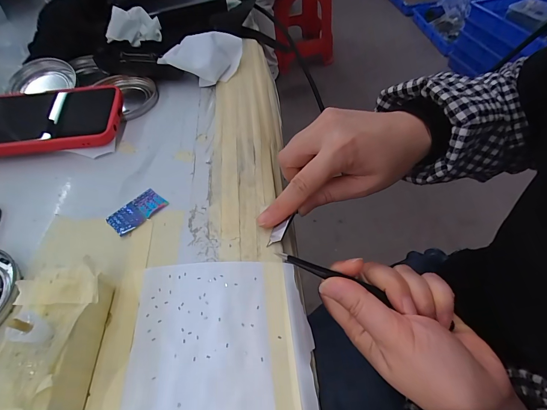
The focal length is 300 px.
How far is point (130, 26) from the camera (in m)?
0.363
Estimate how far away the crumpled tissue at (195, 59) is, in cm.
35.6
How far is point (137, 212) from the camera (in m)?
0.250
